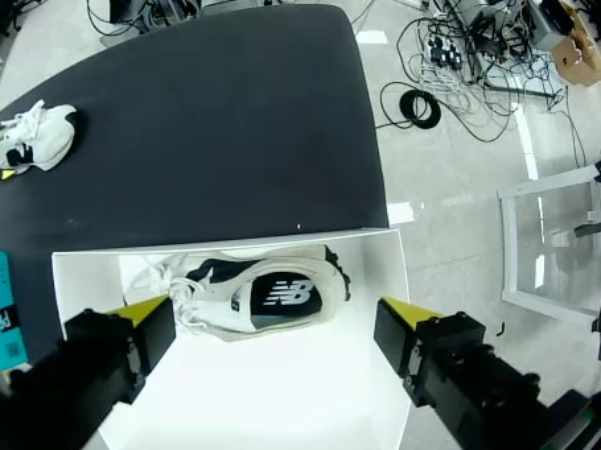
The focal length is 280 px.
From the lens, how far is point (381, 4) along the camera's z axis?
3.693 feet

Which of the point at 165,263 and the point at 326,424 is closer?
the point at 165,263

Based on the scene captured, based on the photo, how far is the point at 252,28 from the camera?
1.213 ft

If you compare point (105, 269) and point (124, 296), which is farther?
point (124, 296)

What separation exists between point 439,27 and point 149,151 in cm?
159.0

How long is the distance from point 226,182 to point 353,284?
0.22m

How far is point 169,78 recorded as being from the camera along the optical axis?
1.216ft

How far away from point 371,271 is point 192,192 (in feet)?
0.86

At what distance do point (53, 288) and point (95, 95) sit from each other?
38.7cm

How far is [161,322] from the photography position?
101 mm

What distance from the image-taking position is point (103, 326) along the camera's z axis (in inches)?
2.87

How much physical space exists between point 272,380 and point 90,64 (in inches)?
26.62

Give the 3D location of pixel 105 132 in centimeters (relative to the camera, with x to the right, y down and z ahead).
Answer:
(-33.3, -15.4, 37.1)

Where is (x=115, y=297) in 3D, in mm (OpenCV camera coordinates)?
(-274, 117, 342)

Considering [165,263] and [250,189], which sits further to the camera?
[250,189]

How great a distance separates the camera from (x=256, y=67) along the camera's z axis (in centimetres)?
36.9

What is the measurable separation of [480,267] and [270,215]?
3.932 feet

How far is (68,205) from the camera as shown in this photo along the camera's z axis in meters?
0.37

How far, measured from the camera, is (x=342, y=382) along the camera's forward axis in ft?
1.18

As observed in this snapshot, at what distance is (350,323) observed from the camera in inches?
14.20

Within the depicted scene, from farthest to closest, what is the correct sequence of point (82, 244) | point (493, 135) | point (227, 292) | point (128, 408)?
1. point (493, 135)
2. point (82, 244)
3. point (128, 408)
4. point (227, 292)

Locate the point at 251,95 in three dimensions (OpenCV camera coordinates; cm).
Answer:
(-6.9, -18.8, 36.9)

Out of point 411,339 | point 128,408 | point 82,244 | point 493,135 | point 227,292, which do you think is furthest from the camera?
point 493,135
